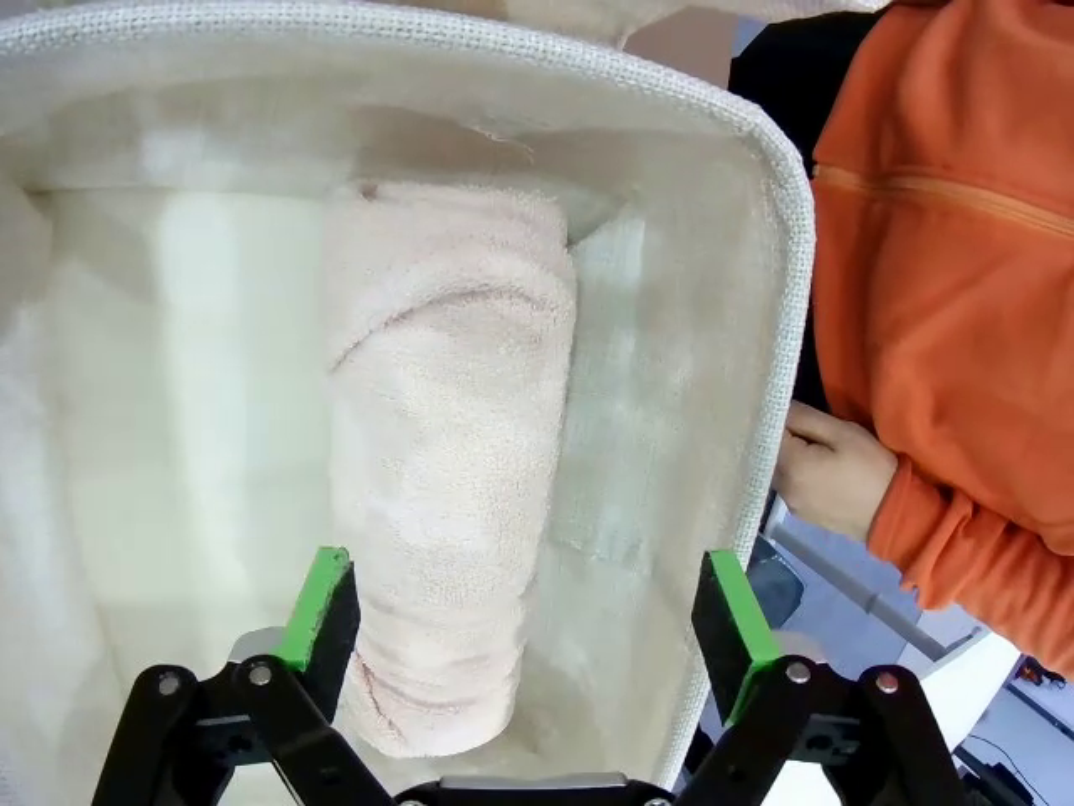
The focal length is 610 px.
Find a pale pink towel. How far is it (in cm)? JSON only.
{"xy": [447, 455], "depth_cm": 15.9}
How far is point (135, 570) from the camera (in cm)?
19.8
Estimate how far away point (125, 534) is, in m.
0.19
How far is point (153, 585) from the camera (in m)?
0.20
